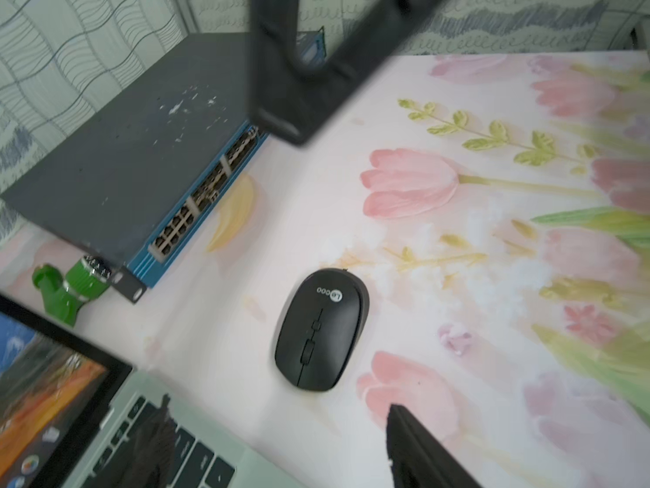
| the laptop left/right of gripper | left |
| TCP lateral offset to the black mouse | 0.032 m right |
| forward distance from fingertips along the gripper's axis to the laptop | 0.070 m |
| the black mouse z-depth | 0.225 m |
